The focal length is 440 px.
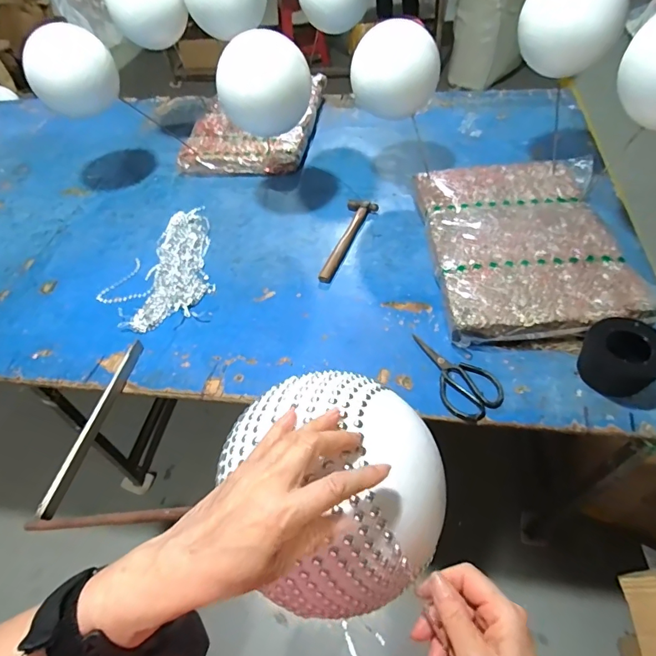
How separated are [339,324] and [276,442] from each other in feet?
1.845

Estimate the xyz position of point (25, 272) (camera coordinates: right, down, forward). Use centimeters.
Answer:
(-73.7, -13.6, 107.0)

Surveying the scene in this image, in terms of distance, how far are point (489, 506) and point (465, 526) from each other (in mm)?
106

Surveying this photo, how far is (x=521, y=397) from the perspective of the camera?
726mm

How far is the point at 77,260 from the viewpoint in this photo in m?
1.067

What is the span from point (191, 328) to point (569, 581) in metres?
1.179

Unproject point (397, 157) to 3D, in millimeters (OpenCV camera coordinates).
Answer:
(201, -496, 1281)

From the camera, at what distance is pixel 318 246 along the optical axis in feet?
3.373

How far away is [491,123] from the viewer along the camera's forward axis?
4.527 ft

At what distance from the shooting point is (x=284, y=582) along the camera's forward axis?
12.40 inches

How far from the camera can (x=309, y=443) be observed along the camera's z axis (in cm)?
28.4

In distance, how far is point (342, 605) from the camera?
31.9 centimetres

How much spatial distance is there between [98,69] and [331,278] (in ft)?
2.555

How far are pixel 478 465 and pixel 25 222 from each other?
4.918ft

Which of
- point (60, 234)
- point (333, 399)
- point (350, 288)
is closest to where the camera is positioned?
point (333, 399)

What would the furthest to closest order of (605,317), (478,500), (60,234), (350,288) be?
(478,500) → (60,234) → (350,288) → (605,317)

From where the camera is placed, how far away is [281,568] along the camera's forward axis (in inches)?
10.45

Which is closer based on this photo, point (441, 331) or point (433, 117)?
point (441, 331)

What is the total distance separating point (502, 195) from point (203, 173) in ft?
2.716

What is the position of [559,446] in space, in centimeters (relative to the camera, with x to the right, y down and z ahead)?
(63.6, 32.6, 121.0)

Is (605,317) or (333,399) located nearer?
(333,399)

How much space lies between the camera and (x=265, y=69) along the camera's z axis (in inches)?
35.02

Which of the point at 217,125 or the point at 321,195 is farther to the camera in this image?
the point at 217,125
